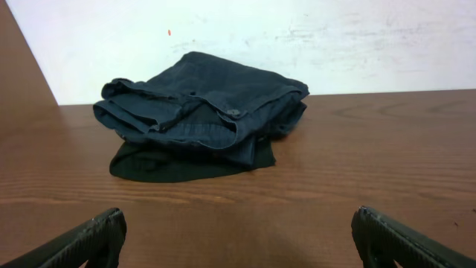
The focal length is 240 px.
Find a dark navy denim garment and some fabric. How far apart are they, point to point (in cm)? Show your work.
Dark navy denim garment: pixel (217, 103), depth ≈ 32.3 cm
Fabric: pixel (146, 163), depth ≈ 37.3 cm
Gap in the image plane ≈ 14.4 cm
Depth gap = 37.3 − 32.3 = 5.0 cm
Straight-line distance = √(gap in the image plane² + depth gap²) = √(14.4² + 5.0²) = 15.2 cm
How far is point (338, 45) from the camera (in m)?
0.540
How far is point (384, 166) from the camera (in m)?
0.365
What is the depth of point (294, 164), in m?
0.383
